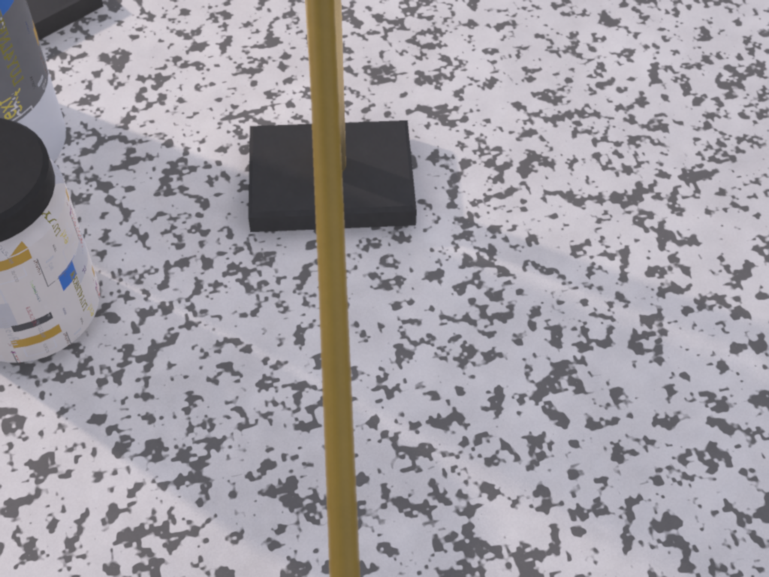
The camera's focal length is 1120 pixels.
What distance is pixel (371,59) from the camera at?

624 mm.

Which would the camera see as farther away: pixel (426,200) or pixel (343,251)?

Pixel (426,200).

Can you measure pixel (392,176) to pixel (716,262)?

163 mm.

What is the Euclidean distance between pixel (426,200) and pixel (371,59)?

107 mm.

How far is pixel (359,145) located from pixel (565,403)?

170 mm.

Quick one: depth of pixel (565,403)?

495 mm.

